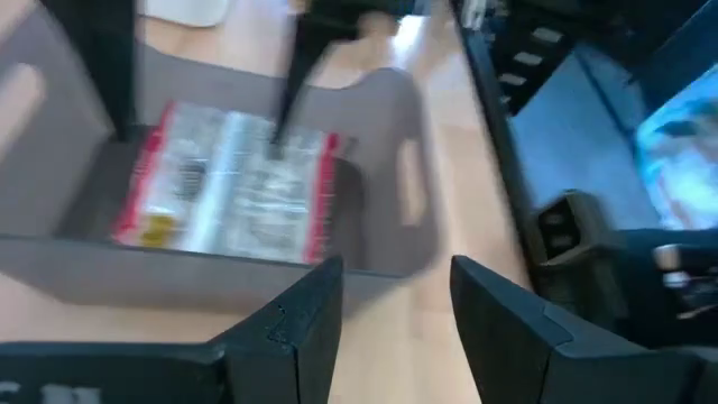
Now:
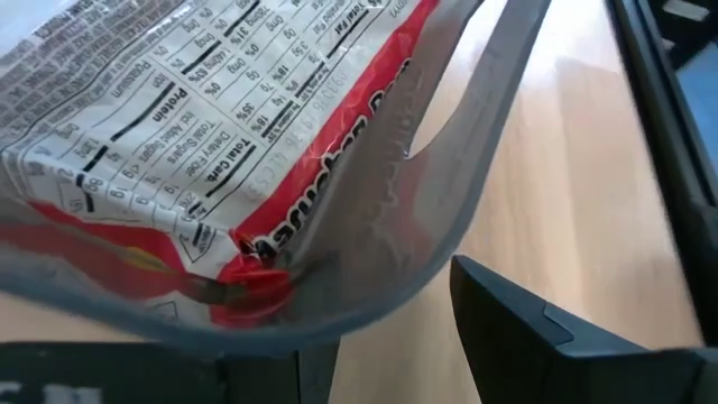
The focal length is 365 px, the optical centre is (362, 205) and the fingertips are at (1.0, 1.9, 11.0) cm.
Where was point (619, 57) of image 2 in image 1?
[481, 115]
